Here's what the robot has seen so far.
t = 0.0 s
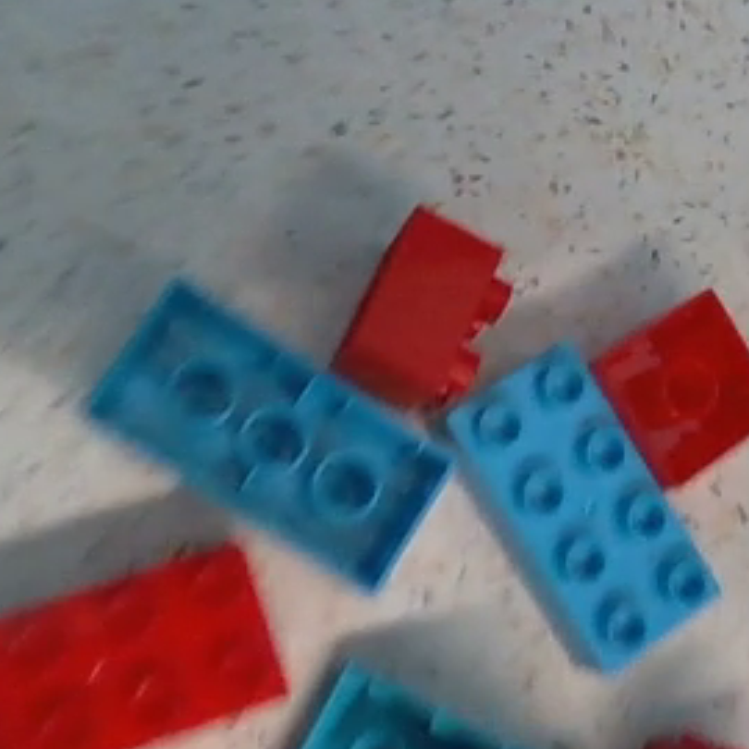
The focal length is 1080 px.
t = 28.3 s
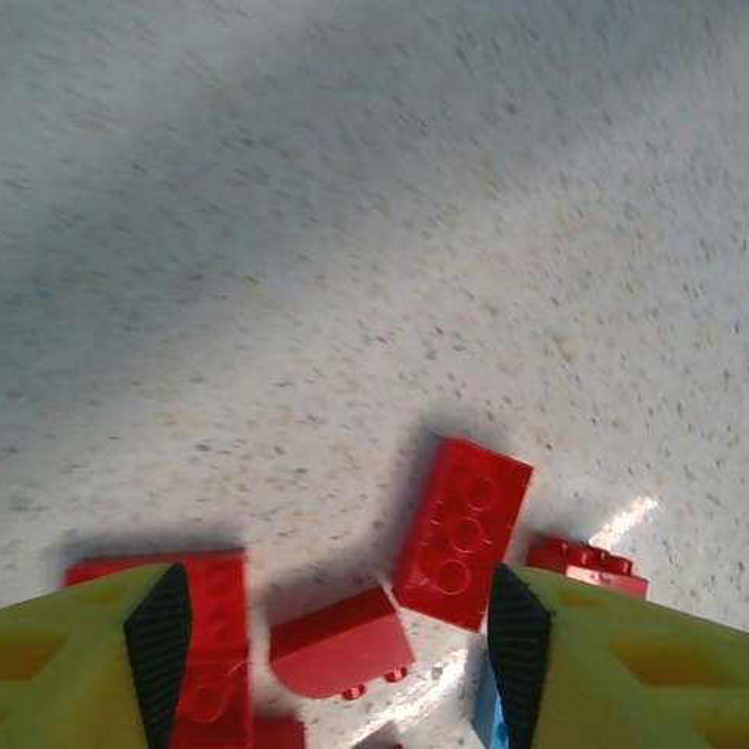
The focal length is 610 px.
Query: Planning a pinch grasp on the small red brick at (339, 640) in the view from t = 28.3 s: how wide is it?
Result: About 1.3 in
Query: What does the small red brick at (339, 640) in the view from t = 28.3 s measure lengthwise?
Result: About 1.8 in
